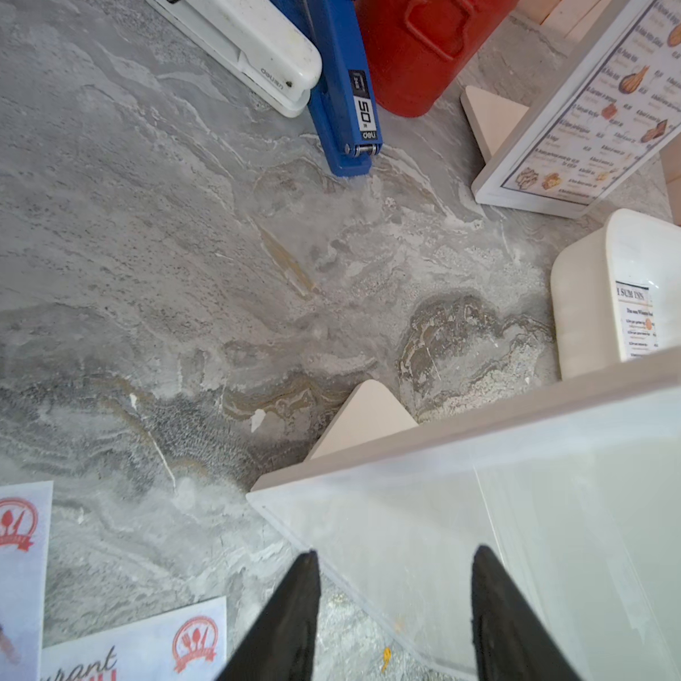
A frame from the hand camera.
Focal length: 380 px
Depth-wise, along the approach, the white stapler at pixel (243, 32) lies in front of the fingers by 205 mm.
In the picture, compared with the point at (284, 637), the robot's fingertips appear higher.
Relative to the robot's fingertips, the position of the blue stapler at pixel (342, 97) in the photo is higher.
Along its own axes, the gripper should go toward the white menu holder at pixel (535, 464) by 34 mm to the right and 23 mm up.
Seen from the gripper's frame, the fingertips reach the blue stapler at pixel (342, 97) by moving 33 mm to the left, 111 mm up and 219 mm forward.
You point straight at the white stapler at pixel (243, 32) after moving 85 mm to the left and 140 mm up.
